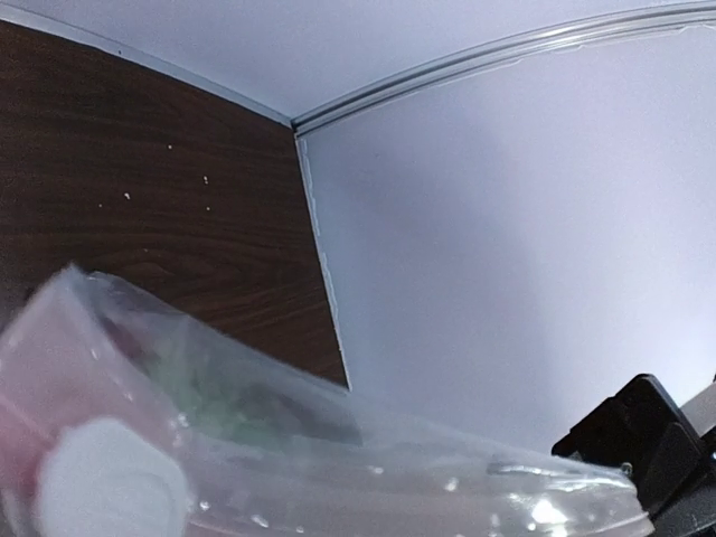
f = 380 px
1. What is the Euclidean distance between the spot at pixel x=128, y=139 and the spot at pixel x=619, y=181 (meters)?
Approximately 0.636 meters.
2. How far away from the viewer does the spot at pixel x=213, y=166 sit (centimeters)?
41.0 centimeters or so.
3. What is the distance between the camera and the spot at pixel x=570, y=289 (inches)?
About 19.9 inches.
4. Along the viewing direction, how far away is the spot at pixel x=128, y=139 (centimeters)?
Roughly 29.9 centimeters.
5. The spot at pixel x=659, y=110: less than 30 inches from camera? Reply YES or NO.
YES
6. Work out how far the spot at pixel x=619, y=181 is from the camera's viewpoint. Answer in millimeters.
468 millimeters or so.
